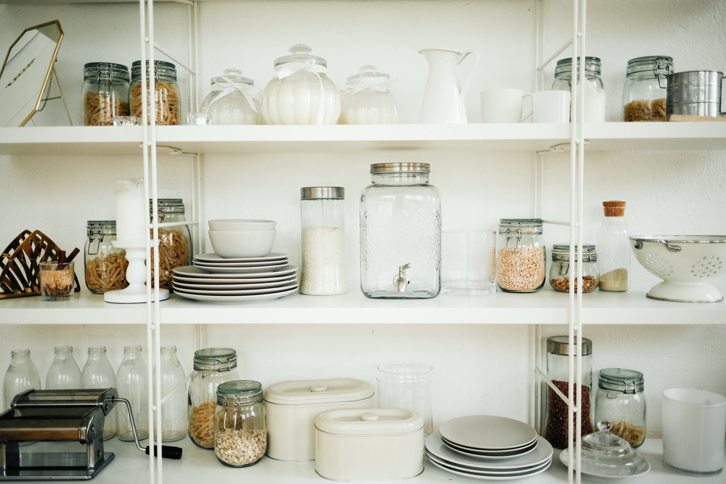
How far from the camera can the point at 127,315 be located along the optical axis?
44.8 inches

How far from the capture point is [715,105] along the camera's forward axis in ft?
3.88

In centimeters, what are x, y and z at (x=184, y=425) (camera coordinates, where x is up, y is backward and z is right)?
(-52, -139, -50)

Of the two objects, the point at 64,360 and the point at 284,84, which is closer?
the point at 284,84

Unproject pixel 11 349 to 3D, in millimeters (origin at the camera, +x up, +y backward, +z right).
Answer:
(-322, -1479, -1048)

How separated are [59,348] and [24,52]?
795 millimetres

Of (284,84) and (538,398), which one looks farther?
(538,398)

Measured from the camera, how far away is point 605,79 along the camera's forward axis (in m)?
1.42

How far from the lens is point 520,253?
1.31 m

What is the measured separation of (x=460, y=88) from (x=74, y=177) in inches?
44.6

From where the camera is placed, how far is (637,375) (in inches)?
51.9

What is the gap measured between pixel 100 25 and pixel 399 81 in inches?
35.1

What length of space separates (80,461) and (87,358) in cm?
30

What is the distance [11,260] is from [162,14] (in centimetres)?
79

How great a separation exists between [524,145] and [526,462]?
77 cm

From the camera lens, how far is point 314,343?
1477 mm

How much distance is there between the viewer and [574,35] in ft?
3.51

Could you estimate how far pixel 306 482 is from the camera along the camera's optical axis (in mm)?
1175

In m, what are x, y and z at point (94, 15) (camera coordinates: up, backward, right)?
(0.66, -1.45, -0.79)

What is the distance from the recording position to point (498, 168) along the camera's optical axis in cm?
144
